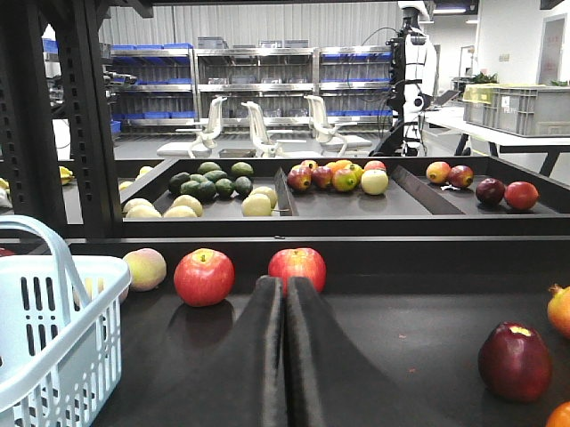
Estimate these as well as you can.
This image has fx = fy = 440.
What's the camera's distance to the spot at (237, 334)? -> 8.7 cm
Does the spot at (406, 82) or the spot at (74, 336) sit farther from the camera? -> the spot at (406, 82)
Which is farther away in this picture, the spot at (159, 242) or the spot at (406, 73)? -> the spot at (406, 73)
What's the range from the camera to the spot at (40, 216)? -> 88.5 cm
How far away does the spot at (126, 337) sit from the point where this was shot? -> 65.9 cm
